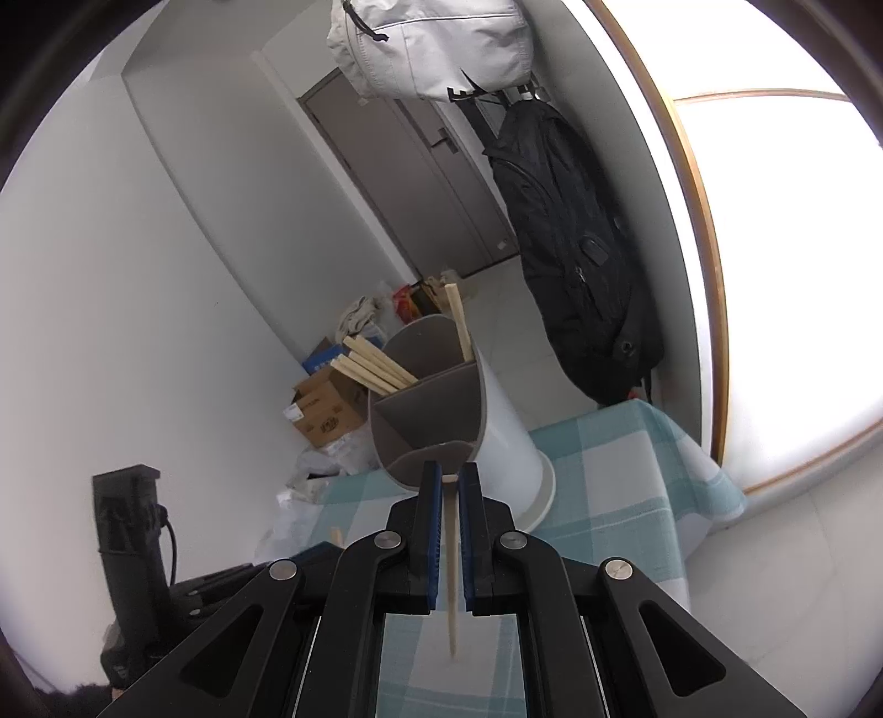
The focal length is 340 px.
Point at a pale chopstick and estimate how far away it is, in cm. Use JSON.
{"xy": [345, 370], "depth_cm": 28.1}
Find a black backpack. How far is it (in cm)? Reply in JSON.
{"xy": [584, 275], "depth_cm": 37.2}
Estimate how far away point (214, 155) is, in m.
1.147
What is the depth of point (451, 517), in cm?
12.3
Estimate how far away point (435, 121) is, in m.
1.817
